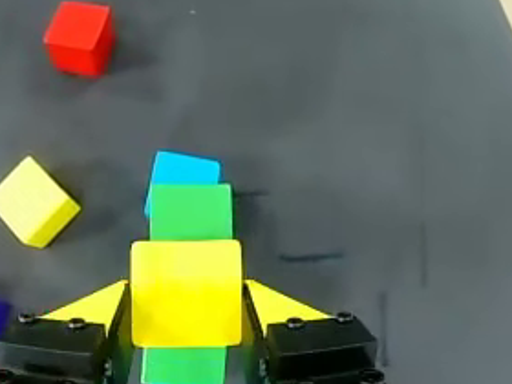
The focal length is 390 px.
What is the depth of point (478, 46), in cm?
26.5
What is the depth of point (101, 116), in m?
0.212
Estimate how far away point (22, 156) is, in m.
0.199
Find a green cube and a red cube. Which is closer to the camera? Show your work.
Green cube: at (191, 213), depth ≈ 13.8 cm
Red cube: at (81, 35), depth ≈ 19.5 cm
Comparison: 13.8 < 19.5
Closer: green cube
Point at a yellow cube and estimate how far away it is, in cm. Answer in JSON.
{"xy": [185, 282], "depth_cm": 9.8}
